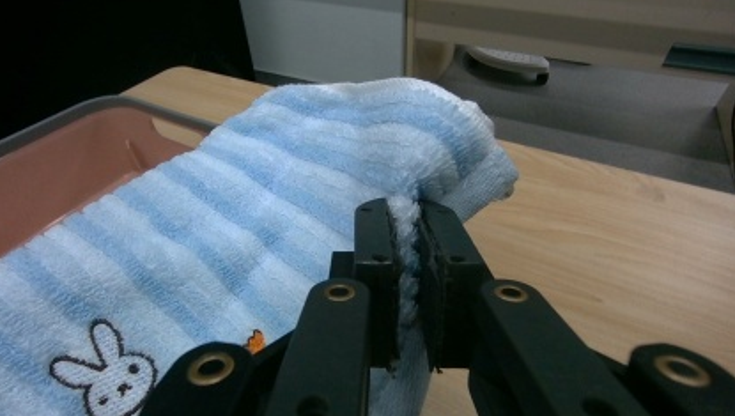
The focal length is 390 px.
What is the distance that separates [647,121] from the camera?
4.865 feet

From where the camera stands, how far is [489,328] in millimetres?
64

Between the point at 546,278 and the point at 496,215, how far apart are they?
0.250 feet

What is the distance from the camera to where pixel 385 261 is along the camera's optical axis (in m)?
0.077

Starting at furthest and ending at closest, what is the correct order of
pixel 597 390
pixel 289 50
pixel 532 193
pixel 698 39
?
pixel 289 50 → pixel 698 39 → pixel 532 193 → pixel 597 390

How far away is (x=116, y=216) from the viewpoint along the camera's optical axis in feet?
0.419

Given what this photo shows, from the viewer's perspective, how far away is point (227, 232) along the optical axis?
0.127 metres

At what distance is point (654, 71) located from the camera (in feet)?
3.662

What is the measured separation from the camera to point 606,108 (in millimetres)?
1562

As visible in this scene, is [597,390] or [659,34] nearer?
[597,390]

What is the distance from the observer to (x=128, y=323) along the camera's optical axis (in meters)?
0.097

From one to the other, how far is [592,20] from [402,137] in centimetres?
129.3

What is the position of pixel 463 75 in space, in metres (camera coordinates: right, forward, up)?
(0.452, 1.812, 0.627)

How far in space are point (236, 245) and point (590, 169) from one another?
0.400 m

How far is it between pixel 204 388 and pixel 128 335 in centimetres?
6.1

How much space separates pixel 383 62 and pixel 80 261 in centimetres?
147.7

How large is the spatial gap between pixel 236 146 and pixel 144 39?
158.4 cm

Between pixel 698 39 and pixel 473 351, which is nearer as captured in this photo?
pixel 473 351

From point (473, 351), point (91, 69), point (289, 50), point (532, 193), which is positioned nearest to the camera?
point (473, 351)

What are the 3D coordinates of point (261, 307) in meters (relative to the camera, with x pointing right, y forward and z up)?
(-0.028, 0.103, -0.027)

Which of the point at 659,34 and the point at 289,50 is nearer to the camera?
the point at 659,34

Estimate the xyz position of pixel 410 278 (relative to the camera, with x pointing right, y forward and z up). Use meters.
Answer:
(0.010, 0.091, -0.017)

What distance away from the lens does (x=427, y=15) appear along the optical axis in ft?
4.314
